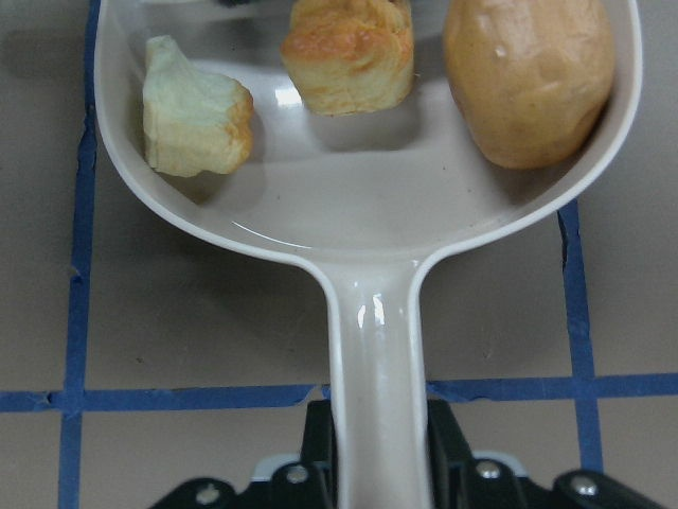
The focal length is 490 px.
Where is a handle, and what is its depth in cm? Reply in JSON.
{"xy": [377, 379], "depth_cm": 15.2}
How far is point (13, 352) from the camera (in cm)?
23.7
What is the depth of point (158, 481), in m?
0.23
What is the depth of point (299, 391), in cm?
22.8
